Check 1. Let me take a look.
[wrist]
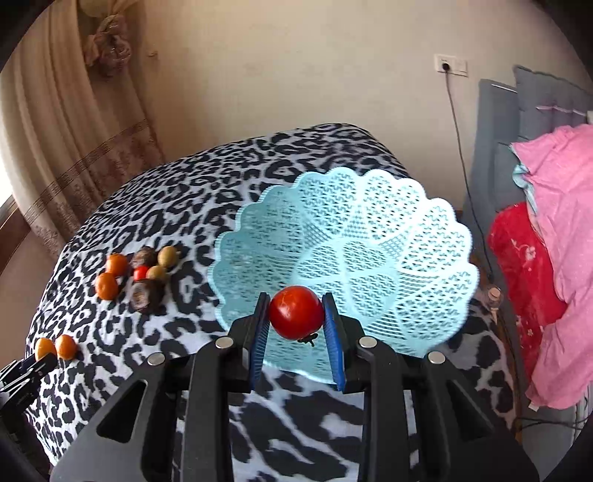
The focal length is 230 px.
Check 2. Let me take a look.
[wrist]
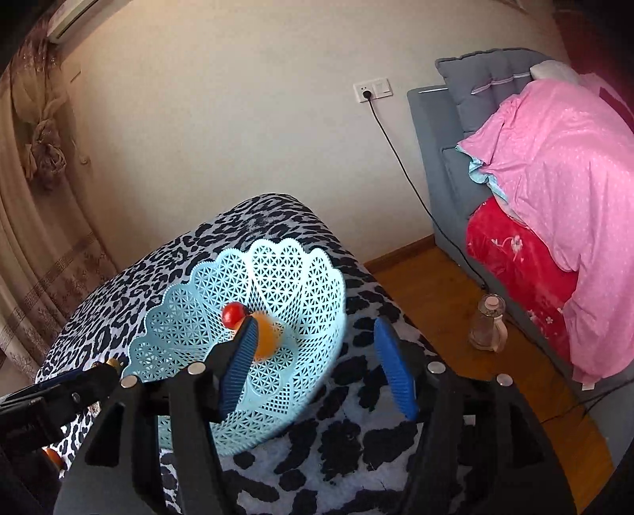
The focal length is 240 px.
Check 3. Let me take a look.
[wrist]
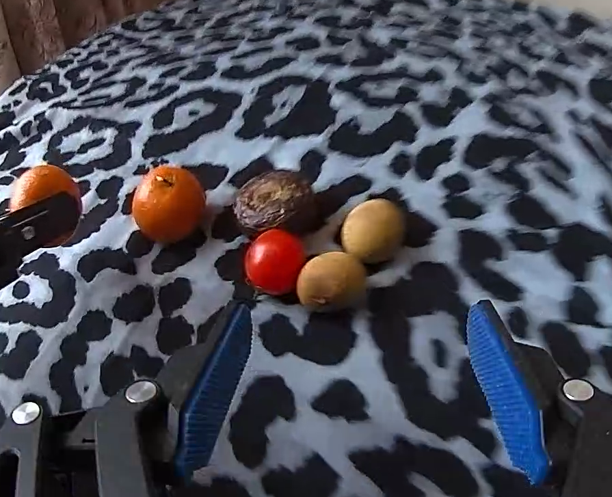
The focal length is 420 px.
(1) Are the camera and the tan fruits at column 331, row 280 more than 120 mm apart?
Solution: yep
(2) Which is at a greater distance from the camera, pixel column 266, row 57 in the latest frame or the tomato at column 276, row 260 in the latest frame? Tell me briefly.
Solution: Farther: pixel column 266, row 57 in the latest frame
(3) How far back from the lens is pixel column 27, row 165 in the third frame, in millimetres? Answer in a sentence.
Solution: I'd say 284 mm.
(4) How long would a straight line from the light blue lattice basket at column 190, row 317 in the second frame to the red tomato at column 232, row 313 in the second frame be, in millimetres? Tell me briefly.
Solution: Roughly 63 mm in a straight line.
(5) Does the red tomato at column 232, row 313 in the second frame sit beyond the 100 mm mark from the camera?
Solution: yep
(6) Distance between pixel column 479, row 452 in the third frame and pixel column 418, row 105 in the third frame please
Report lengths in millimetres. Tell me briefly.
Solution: Somewhere around 208 mm.
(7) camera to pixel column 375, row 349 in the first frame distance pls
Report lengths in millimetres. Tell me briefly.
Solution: Roughly 71 mm from the viewpoint.
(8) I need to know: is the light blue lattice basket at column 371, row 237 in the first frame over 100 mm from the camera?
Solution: yep
